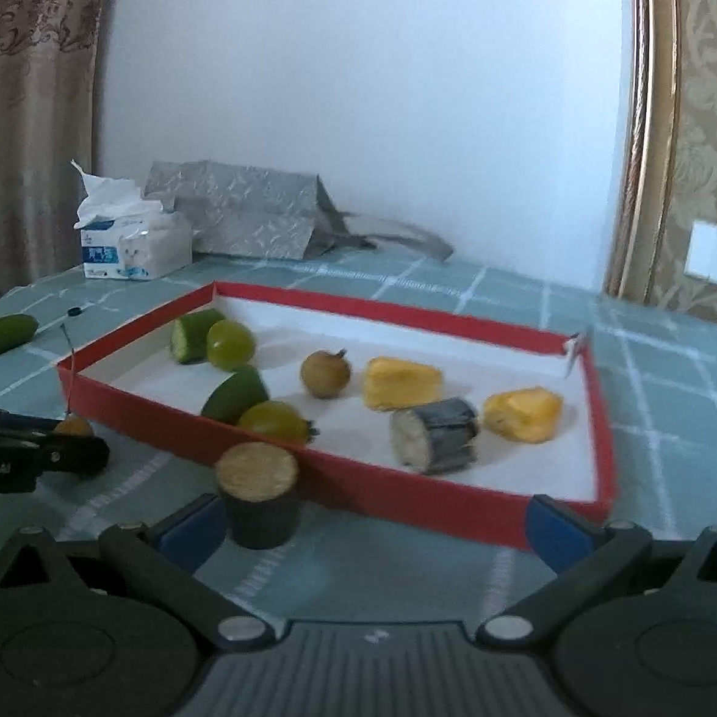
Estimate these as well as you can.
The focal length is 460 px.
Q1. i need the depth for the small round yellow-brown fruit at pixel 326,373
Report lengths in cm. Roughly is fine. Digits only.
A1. 28

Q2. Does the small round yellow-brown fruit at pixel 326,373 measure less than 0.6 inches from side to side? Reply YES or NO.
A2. NO

